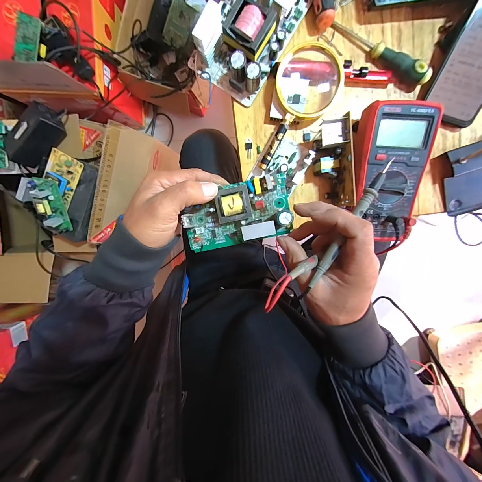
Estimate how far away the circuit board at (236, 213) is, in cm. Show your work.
Edges: (181, 226), (288, 201)
Physical size parallel to the image plane ≈ 12.3 cm
Apparent size = √((288 − 181)² + (226 − 201)²) = 110 px
Focal length ≈ 220 px
Depth = focal length × physical size / apparent size = 220 × 12.3 / 110 = 24.6 cm
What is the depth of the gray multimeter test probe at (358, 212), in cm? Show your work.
Edges: (393, 159), (307, 287)
Physical size parallel to the image plane ≈ 14.8 cm
Apparent size = √((393 − 307)² + (287 − 159)²) = 154 px
Depth = focal length × physical size / apparent size = 220 × 14.8 / 154 = 21.1 cm
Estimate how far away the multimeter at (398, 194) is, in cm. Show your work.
Edges: (415, 101), (376, 241)
Physical size parallel to the image plane ≈ 20.5 cm
Apparent size = √((415 − 376)² + (241 − 101)²) = 145 px
Depth = focal length × physical size / apparent size = 220 × 20.5 / 145 = 31.1 cm
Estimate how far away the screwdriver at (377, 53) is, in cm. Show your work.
Edges: (333, 16), (415, 86)
Physical size parallel to the image plane ≈ 14.8 cm
Apparent size = √((415 − 333)² + (86 − 16)²) = 108 px
Depth = focal length × physical size / apparent size = 220 × 14.8 / 108 = 30.1 cm
